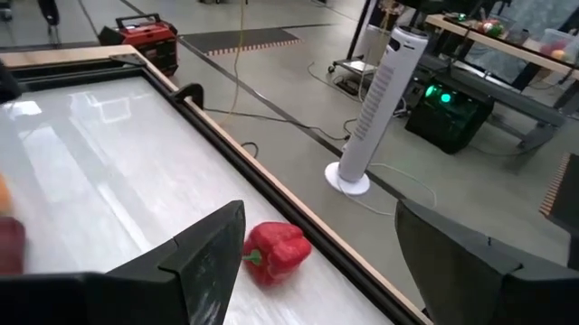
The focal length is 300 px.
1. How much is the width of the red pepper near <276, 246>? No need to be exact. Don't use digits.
Eight centimetres.
